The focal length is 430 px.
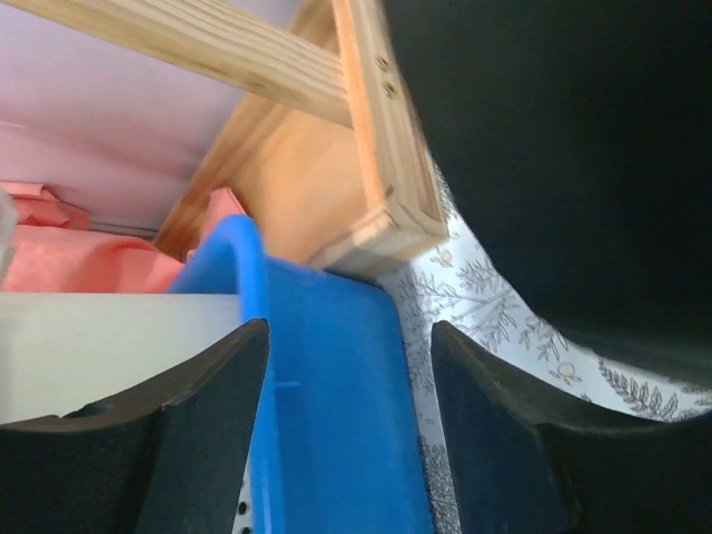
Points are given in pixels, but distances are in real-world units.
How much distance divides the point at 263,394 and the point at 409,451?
122 mm

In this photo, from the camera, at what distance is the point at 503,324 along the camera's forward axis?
239 mm

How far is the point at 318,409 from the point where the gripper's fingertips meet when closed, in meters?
0.09

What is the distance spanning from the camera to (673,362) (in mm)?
172

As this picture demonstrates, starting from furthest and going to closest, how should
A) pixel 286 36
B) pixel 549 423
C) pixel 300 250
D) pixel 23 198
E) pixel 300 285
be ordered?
pixel 23 198 > pixel 300 250 > pixel 286 36 > pixel 300 285 > pixel 549 423

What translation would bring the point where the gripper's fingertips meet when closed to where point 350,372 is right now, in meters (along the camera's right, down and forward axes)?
(-0.001, 0.038, 0.098)

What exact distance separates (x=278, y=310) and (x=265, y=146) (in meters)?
0.33

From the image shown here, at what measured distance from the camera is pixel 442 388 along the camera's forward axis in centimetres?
13.4

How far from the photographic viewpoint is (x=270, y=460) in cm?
17.3

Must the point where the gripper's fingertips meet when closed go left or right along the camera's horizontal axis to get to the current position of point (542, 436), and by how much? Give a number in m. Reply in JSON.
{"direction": "right", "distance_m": 0.031}

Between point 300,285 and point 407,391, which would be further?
point 407,391

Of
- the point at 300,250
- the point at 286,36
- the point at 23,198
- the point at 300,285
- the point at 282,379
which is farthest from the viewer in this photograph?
the point at 23,198

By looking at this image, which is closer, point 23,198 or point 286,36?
point 286,36

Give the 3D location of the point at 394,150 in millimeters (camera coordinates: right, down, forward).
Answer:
(22, -77, 272)

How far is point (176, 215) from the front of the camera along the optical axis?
2.090 ft

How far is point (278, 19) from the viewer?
0.39 metres

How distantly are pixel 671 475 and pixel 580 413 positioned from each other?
30 mm

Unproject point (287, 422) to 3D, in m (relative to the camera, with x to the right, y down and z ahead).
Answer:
(-0.033, 0.068, 0.198)

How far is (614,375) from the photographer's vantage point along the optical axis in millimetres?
192

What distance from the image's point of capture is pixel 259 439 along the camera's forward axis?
0.17 meters

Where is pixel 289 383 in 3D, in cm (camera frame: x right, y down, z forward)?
(-3.3, 5.2, 20.6)

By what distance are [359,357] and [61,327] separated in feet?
0.50

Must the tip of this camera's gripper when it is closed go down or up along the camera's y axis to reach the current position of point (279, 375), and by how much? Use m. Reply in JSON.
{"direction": "down", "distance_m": 0.030}

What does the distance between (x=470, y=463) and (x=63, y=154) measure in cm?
60.1

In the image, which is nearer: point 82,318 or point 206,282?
point 82,318

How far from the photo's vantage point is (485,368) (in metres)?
0.10
